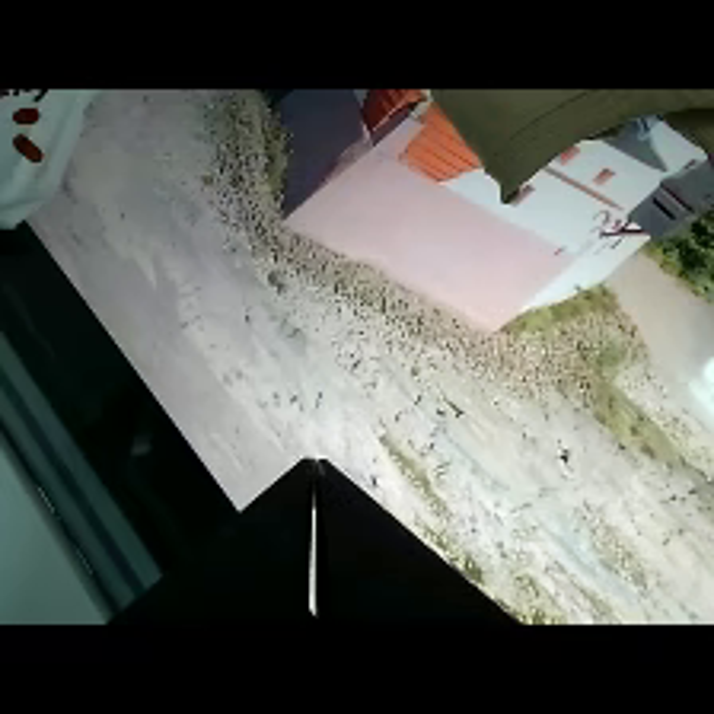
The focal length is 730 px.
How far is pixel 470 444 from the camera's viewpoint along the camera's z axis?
452mm

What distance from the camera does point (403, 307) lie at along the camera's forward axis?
1.599 ft

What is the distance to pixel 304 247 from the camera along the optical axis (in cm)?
51.9

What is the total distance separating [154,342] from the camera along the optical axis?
21.02 inches

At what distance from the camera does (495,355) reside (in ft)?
1.519

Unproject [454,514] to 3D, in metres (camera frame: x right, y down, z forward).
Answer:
(0.087, 0.072, 0.442)

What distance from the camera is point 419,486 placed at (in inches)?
17.82

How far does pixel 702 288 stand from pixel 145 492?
1.252 feet

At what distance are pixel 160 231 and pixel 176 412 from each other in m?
0.147

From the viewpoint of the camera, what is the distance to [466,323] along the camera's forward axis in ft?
1.554

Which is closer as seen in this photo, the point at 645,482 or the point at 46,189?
the point at 645,482

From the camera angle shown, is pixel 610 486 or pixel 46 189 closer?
pixel 610 486

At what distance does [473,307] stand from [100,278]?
0.931ft

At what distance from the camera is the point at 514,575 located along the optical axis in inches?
16.66

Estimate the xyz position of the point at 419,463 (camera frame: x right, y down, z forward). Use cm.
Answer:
(6.8, 4.2, 45.7)

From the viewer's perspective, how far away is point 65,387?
55.0 centimetres

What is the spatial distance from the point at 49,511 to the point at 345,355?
0.240 metres

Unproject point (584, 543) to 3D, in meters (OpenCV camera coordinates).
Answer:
(0.157, 0.084, 0.418)

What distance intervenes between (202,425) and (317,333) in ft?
0.334

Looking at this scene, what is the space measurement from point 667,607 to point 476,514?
4.38 inches
